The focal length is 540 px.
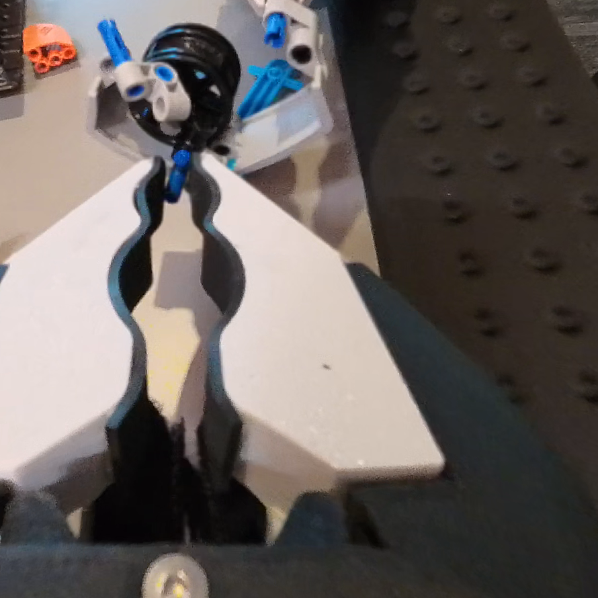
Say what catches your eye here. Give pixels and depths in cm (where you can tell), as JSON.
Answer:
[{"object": "black wheel assembly", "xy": [189, 76], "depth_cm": 13.2}, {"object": "blue pin", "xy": [175, 181]}, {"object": "black perforated board", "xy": [548, 199], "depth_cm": 22.1}, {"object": "connector", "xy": [287, 28], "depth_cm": 13.1}]

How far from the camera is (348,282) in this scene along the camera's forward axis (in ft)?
0.31

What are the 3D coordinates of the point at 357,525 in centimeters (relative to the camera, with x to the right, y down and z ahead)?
(0.5, 2.4, 6.7)

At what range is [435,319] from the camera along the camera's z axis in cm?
20.0

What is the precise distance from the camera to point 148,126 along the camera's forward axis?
0.427 feet

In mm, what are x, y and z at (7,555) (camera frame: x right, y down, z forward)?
(-28, 24, 51)

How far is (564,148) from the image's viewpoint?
23.1cm

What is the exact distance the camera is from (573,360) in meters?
0.20

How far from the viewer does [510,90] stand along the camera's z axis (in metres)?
0.24

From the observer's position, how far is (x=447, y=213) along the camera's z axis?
0.22m

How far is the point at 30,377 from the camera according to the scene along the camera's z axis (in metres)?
0.07
